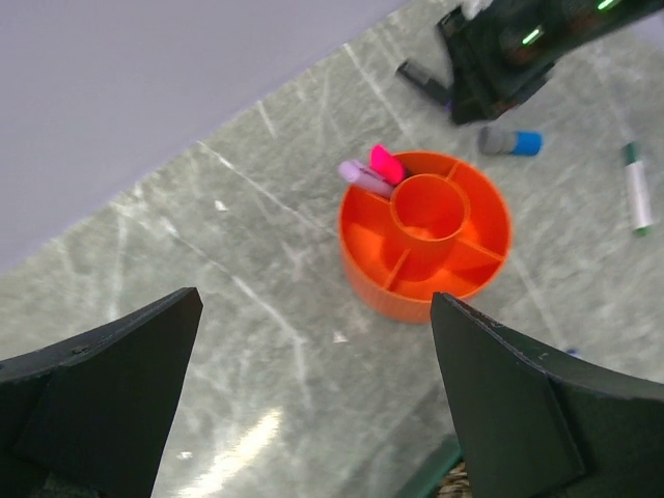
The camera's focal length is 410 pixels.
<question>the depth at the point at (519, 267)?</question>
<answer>about 17.3 inches</answer>
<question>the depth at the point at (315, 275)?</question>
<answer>about 17.0 inches</answer>
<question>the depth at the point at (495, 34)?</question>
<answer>about 12.8 inches</answer>
